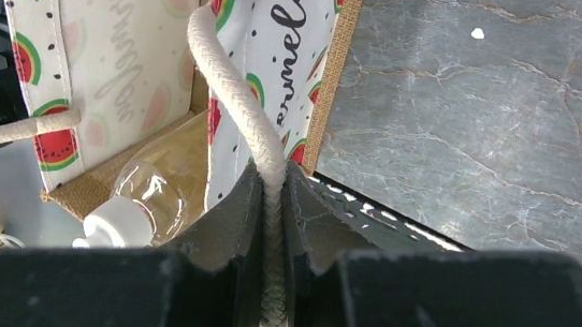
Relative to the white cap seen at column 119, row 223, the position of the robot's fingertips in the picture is higher.
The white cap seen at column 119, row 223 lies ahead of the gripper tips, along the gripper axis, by 12 millimeters.
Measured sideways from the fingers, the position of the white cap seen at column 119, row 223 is 76 millimeters left.
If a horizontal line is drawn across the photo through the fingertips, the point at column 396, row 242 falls below it.
